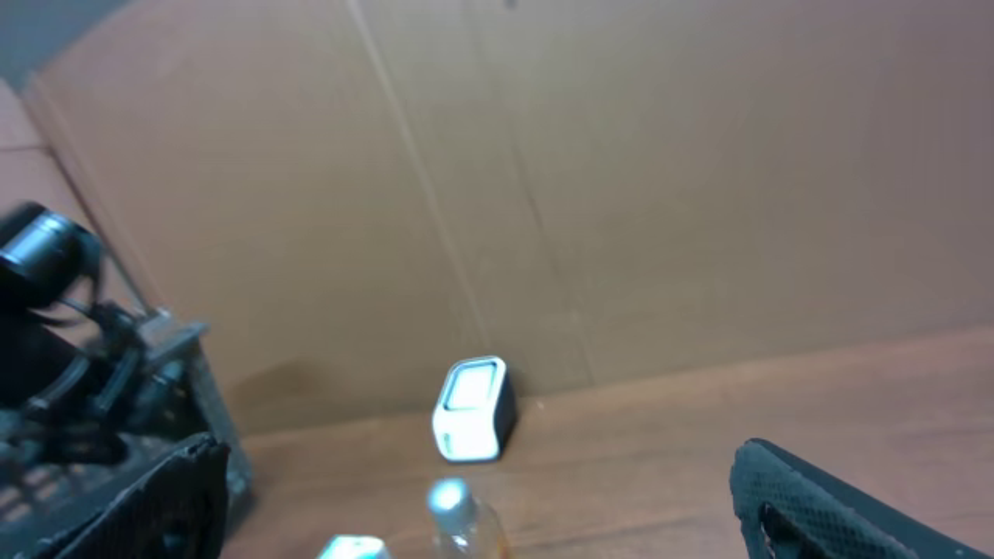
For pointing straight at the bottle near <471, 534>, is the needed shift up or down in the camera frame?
To face the bottle near <471, 534> head-on, the arm should shift in its camera frame down.

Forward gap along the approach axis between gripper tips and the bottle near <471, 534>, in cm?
For the fingertips to be even with the bottle near <471, 534>, the arm must advance 18.2 centimetres.

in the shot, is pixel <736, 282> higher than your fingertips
Yes.

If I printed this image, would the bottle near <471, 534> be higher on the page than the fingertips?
No.

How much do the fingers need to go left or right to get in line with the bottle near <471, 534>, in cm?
Seen from the wrist camera, the bottle near <471, 534> is offset from the fingertips by 1.7 centimetres to the left.

